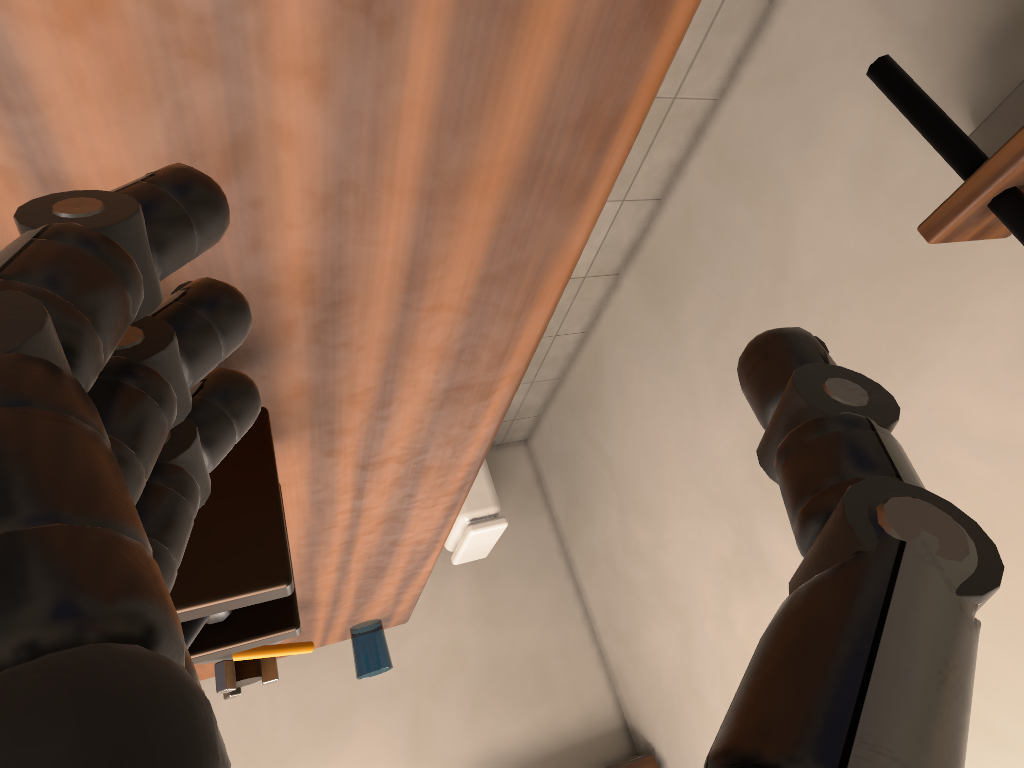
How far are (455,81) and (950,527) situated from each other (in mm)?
256

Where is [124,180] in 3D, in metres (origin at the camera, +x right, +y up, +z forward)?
(-0.165, 0.087, 0.265)

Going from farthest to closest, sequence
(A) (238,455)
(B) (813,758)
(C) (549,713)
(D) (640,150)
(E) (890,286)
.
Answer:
(C) (549,713), (D) (640,150), (E) (890,286), (A) (238,455), (B) (813,758)

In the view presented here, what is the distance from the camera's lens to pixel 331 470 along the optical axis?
571 mm

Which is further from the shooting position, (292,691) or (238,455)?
(292,691)

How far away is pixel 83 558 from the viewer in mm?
47

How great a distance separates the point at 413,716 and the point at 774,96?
2131mm

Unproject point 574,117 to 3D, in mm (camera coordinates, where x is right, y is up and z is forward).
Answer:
(31, 133, 310)

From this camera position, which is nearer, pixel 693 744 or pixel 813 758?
pixel 813 758

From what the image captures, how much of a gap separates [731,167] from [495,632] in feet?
5.92

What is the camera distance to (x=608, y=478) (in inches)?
85.45

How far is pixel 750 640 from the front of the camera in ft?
5.22

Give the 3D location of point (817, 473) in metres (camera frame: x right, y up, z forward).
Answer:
(0.050, -0.015, 0.102)

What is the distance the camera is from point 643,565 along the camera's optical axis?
203.2 cm

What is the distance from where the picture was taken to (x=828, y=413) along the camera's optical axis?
0.11m

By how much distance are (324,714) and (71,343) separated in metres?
2.36

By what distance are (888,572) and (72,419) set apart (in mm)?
96

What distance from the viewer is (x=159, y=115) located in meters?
0.25

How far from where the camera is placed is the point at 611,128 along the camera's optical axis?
1.062 ft

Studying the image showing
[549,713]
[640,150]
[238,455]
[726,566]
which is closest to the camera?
[238,455]

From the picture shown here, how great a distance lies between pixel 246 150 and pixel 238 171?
0.48 inches

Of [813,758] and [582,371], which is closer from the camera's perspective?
[813,758]

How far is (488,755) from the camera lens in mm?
2132
